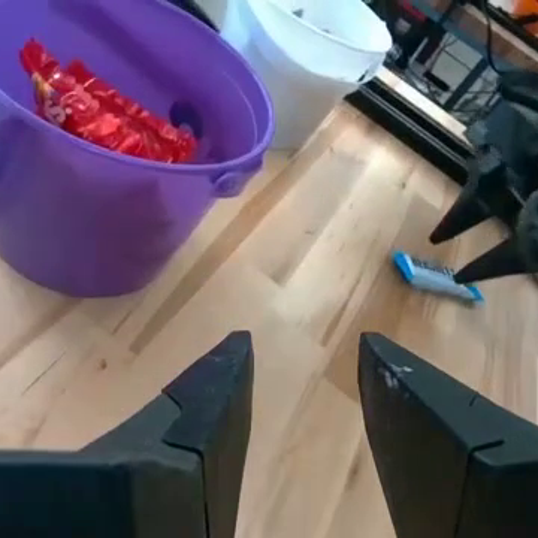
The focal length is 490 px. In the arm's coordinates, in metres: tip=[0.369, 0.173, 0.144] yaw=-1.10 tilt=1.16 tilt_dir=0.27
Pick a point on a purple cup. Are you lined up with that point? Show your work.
Purple cup: at (106, 150)
Spot straight below the gripper: below the image
Error right in the image ≈ -0.061 m
Error up in the image ≈ 0.094 m
Image right, in the arm's axes = (cos(yaw), sin(yaw)) = (cos(-1.10), sin(-1.10)) = (0.454, -0.891)
Image up, in the arm's axes = (-sin(yaw), cos(yaw)) = (0.891, 0.454)
Move = error right · image right + error up · image up = -0.061 · (0.454, -0.891) + 0.094 · (0.891, 0.454) = (0.056, 0.097) m
Target = tip + move = (0.369, 0.173) + (0.056, 0.097) = (0.425, 0.270) m
Length of the move = √(0.056² + 0.097²) = 0.112 m
Lined up (within 0.02 m)? 0.112 ≥ 0.02, so no
